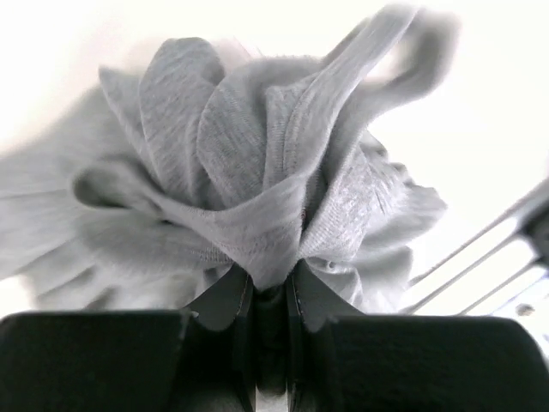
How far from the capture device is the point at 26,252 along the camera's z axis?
0.194 meters

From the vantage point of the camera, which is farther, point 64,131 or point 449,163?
point 449,163

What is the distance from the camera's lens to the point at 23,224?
18.8cm

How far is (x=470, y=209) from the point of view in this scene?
9.59 inches

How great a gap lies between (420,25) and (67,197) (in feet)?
0.737

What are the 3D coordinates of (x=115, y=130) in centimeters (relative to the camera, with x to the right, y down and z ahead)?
(-9.0, -4.5, 18.6)

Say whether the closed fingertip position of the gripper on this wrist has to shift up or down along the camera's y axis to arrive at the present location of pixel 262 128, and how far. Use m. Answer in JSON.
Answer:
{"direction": "up", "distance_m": 0.045}

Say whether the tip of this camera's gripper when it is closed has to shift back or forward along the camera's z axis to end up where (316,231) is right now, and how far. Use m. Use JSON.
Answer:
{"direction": "back", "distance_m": 0.044}

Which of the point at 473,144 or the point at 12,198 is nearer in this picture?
the point at 12,198

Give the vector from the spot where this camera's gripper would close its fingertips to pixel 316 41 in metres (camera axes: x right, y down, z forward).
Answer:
(0.026, -0.121, 0.056)

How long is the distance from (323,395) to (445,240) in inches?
9.45

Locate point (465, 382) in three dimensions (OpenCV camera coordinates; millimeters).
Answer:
(17, 15, 30)

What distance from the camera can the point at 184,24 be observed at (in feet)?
0.652

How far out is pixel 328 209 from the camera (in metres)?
0.108

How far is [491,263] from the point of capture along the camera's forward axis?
0.255m

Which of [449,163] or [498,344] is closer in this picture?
[498,344]

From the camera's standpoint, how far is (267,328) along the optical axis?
94 millimetres

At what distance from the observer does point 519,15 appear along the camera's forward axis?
0.208m

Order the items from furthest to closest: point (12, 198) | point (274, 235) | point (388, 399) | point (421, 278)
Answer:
point (421, 278), point (12, 198), point (274, 235), point (388, 399)

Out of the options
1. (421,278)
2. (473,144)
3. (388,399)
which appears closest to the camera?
(388,399)

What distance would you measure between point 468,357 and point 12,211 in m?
0.229

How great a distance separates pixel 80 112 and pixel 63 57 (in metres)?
0.033

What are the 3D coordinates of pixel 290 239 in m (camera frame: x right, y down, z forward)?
(0.004, 0.008, 0.097)

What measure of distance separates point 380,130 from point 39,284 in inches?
9.35

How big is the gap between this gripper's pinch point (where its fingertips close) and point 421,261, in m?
0.153

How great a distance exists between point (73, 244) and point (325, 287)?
0.168 metres

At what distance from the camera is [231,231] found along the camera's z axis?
0.331 feet
